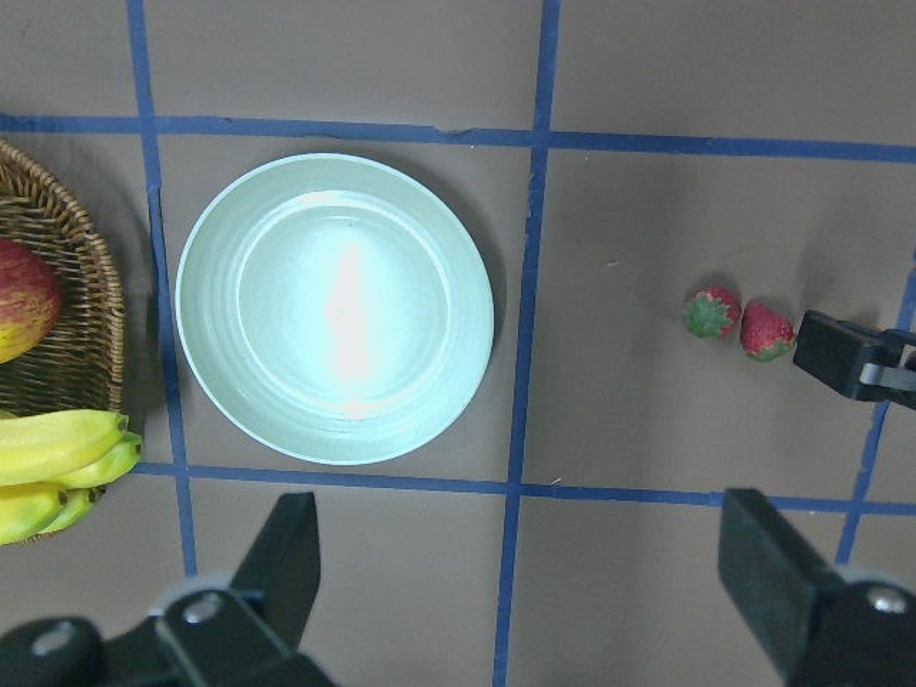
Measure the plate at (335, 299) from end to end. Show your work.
Real size ~ 19.5 cm
Endpoints: (176, 309), (493, 309)
Apparent size = 493 - 176 = 317 px
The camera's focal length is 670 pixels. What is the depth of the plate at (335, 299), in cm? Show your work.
Distance from the camera = focal length * real size / apparent size = 670 * 19.5 / 317 = 41.2 cm
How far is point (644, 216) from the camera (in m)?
0.410
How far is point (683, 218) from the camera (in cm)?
40.9
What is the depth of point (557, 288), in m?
0.426
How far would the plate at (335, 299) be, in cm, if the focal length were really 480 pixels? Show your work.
Distance from the camera = focal length * real size / apparent size = 480 * 19.5 / 317 = 29.5 cm
